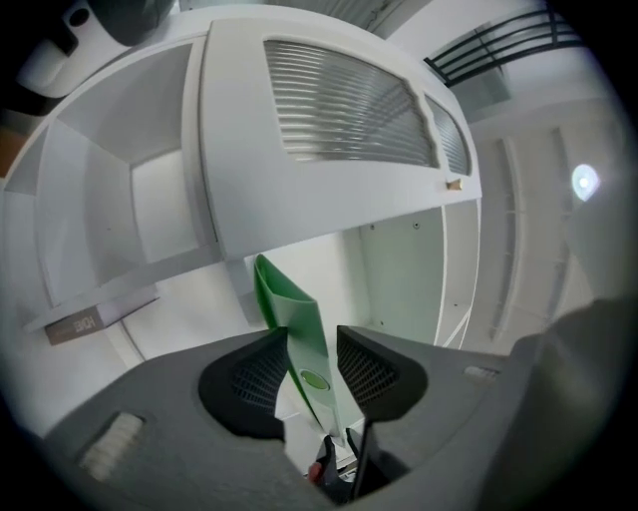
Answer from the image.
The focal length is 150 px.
camera to the spot at pixel <422, 232> distance pls -> ~11 inches.
Of the spot at pixel <333, 257> and the spot at pixel <368, 298>, is the latter farther from the camera? True or false? -> True.
Can you tell how far the spot at pixel <382, 303> is from the camera? -> ~18 inches.
Give the 3D distance separating the spot at pixel <314, 220> and the spot at pixel <333, 257>. -> ~13 inches.
From where this photo was taken, how far away is the spot at pixel <314, 220>? -> ~5 inches.
Quick one: the spot at pixel <258, 141> nearer the lens than the spot at pixel <434, 286>? True or false? -> True.
Report the point-to-point distance between the spot at pixel <422, 232> and the spot at pixel <382, 303>. -> ~11 inches.
